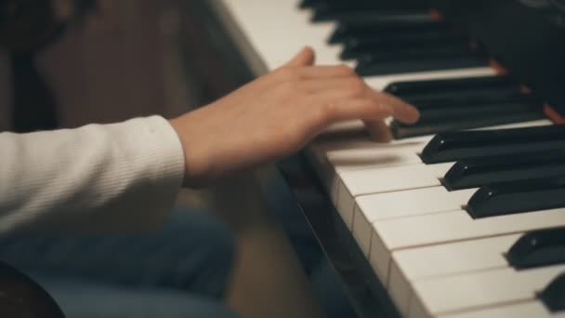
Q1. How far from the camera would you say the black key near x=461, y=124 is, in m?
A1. 0.539

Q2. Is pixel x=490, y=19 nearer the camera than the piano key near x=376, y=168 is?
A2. no

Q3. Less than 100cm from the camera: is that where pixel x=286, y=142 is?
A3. yes

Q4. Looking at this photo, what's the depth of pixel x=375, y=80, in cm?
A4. 59.8

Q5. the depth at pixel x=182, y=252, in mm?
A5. 630

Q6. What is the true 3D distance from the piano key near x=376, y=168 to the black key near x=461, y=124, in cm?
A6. 7.8

